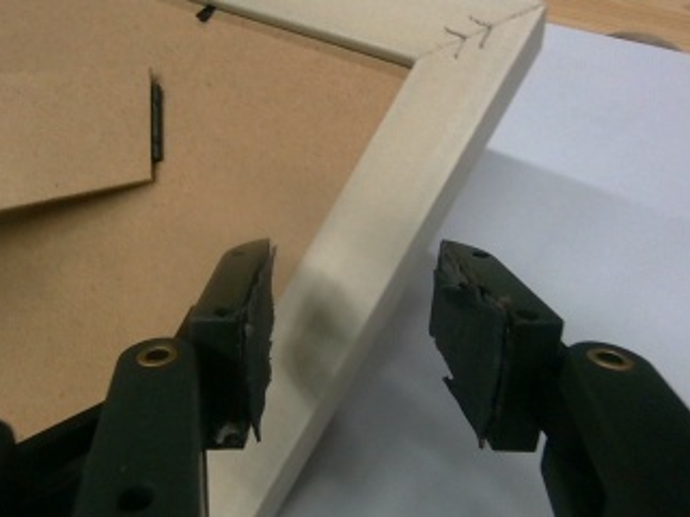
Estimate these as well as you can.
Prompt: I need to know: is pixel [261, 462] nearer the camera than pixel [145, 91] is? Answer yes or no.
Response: Yes.

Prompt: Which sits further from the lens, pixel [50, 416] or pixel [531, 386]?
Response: pixel [50, 416]

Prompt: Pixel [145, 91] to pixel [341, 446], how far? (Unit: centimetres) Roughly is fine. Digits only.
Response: 13

